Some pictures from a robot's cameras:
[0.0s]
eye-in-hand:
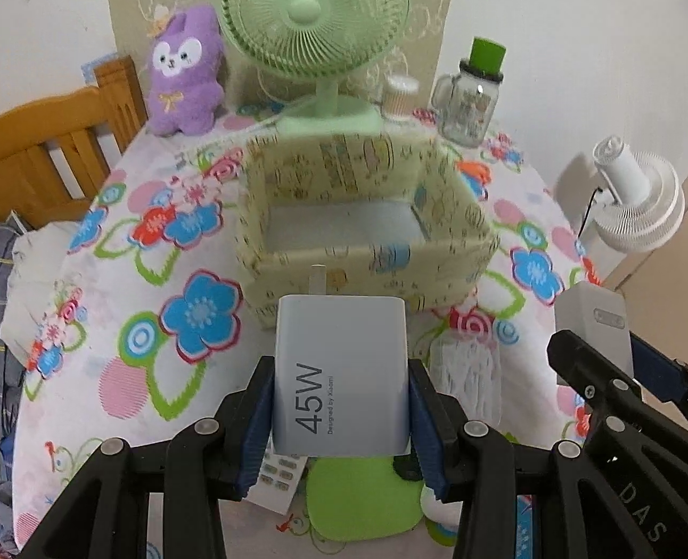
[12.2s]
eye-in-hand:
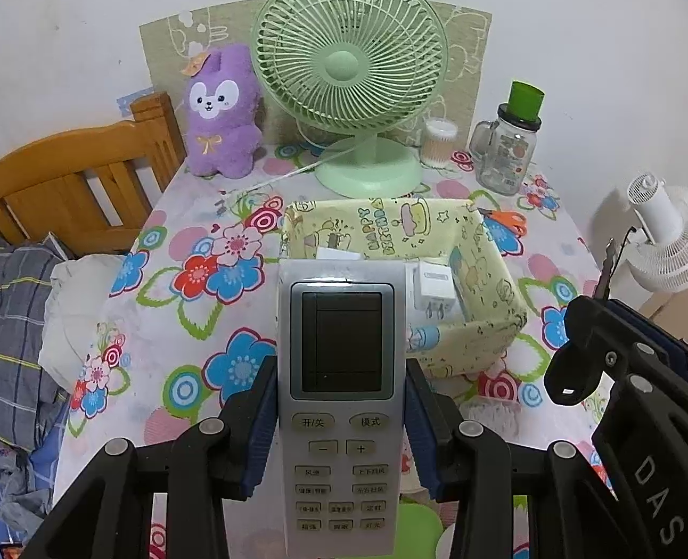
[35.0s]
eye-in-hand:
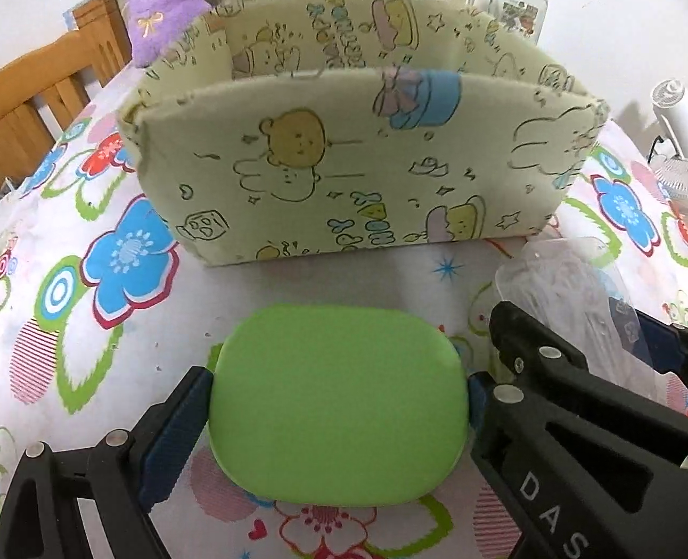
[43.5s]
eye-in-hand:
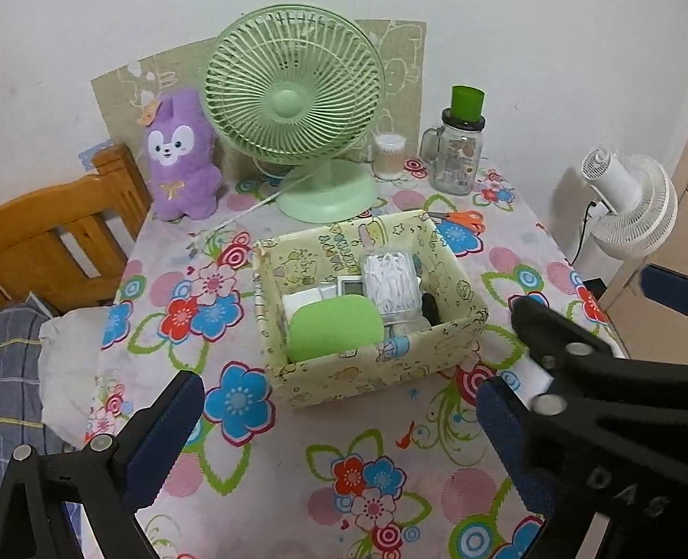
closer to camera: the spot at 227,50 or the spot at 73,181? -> The spot at 227,50.
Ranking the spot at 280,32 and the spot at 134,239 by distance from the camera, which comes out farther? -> The spot at 134,239.
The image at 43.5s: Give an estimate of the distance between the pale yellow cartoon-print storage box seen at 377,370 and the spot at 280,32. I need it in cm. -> 33.9 cm.
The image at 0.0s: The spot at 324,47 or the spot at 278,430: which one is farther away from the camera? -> The spot at 324,47.
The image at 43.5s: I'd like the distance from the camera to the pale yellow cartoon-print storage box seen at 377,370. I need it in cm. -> 27.6 cm.
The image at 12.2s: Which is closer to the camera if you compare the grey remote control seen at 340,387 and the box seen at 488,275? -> The grey remote control.
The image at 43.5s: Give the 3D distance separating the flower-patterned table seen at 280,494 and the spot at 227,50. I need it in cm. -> 45.1 cm.
